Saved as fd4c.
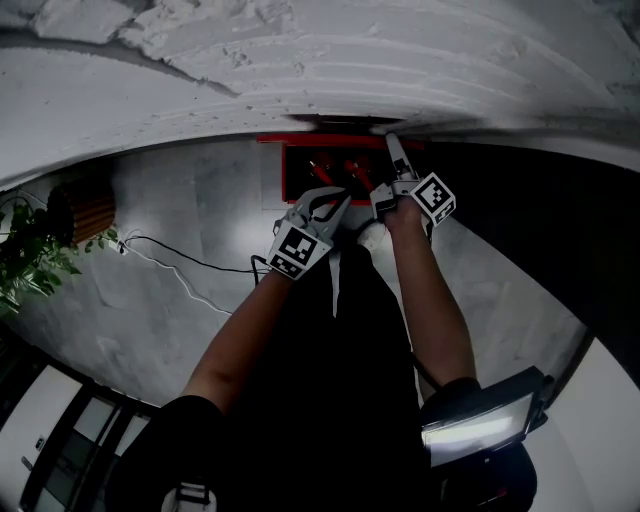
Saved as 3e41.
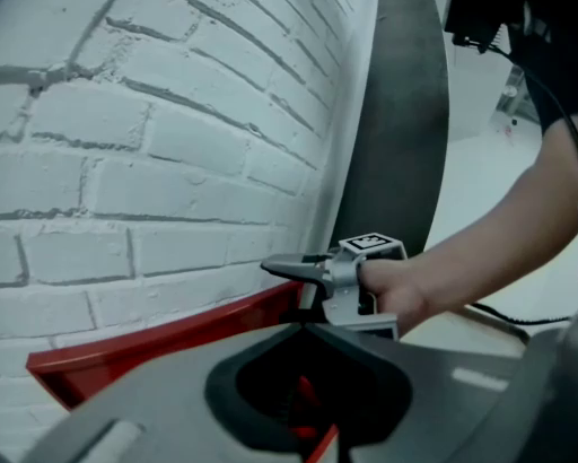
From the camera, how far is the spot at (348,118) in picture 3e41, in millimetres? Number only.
357

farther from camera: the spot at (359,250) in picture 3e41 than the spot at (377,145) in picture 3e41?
no

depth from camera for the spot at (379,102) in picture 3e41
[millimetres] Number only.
335

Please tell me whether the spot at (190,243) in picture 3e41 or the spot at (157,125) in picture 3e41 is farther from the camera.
spot at (190,243) in picture 3e41

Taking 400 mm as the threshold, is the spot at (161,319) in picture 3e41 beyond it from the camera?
no

